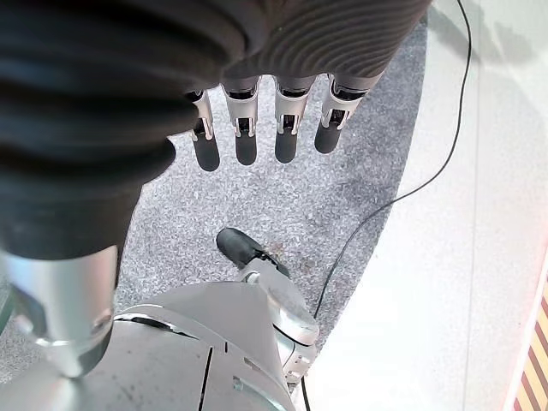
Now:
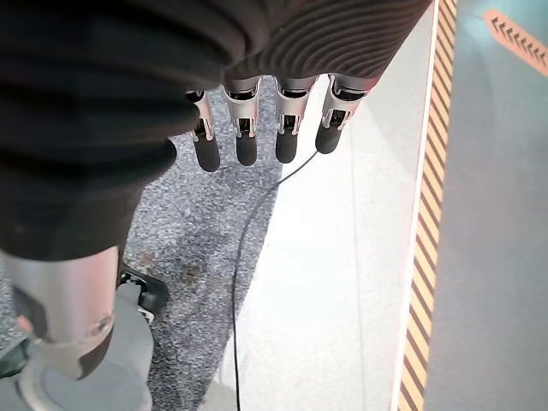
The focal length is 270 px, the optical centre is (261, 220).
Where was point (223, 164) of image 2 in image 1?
[342, 180]
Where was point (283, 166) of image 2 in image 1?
[398, 186]
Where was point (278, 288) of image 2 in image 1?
[383, 296]
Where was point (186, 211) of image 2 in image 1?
[309, 215]
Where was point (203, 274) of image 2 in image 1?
[317, 268]
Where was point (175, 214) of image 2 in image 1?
[300, 216]
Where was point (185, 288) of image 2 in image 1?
[302, 277]
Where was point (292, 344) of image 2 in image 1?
[391, 352]
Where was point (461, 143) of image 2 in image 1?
out of view
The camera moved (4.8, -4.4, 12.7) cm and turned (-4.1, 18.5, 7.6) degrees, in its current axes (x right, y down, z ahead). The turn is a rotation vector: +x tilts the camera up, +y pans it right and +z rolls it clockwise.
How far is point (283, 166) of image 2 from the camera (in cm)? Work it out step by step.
In image 1: (398, 186)
Lens distortion: small
Corrected for the turn = (398, 186) rotated by (4.1, -18.5, -7.6) degrees = (296, 159)
Disparity in x = 296 - 283 = 13 px
Pixels from centre = 296 - 261 = 35 px
Depth = (focal length * move right - pixels from centre * move ahead) / disparity = (270 * 4.8 - 35 * 12.7) / 13 = (1296 - 444.5) / 13 = 851.5 / 13 = 65.5 cm
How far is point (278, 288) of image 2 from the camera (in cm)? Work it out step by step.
In image 1: (383, 296)
Lens distortion: small
Corrected for the turn = (383, 296) rotated by (4.1, -18.5, -7.6) degrees = (294, 260)
Disparity in y = 260 - 288 = -28 px
Pixels from centre = 260 - 220 = 40 px
Depth = (focal length * move down - pixels from centre * move ahead) / disparity = (270 * (-4.4) - 40 * 12.7) / (-28) = (-1188 - 508) / (-28) = -1696 / (-28) = 60.6 cm
